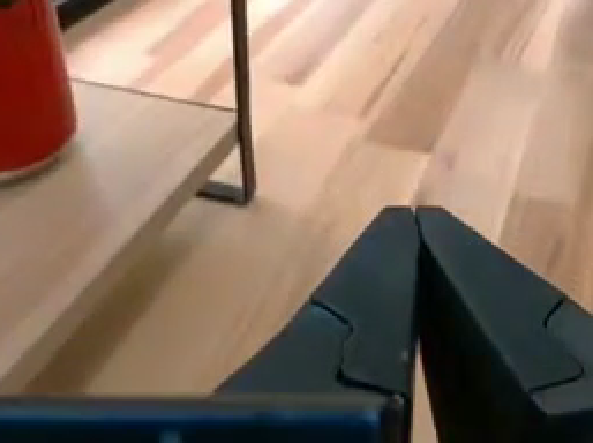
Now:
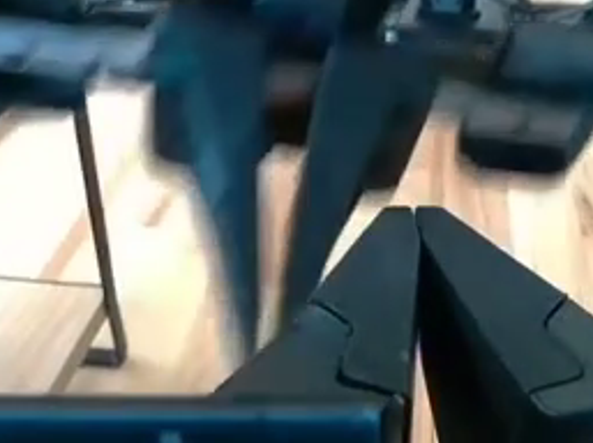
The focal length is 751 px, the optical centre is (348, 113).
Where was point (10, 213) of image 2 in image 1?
[151, 58]
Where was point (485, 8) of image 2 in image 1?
out of view
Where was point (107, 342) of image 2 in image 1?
[234, 178]
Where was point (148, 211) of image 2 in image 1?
[292, 70]
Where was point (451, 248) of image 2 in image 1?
on the gripper
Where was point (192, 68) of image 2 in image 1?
moved
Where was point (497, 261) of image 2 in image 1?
on the gripper
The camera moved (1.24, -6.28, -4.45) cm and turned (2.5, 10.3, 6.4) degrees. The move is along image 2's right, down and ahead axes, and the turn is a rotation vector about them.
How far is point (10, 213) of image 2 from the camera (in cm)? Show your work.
Same point in image 1: (151, 58)
Lens distortion: small
With the camera's turn undone = (151, 58) rotated by (-2.5, -10.3, -6.4) degrees = (-5, 120)
Parallax in y = 120 - 213 = -93 px
Pixels from centre = 120 - 113 = 7 px
Depth = (focal length * move down - pixels from centre * move ahead) / parallax = (751 * (-6.28) - 7 * (-4.45)) / (-93) = (-4716.28 - (-31.15)) / (-93) = -4685.13 / (-93) = 50.4 cm
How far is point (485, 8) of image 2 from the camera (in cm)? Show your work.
Same point in image 1: out of view, so can't triangulate
Depth ≈ 76.6 cm
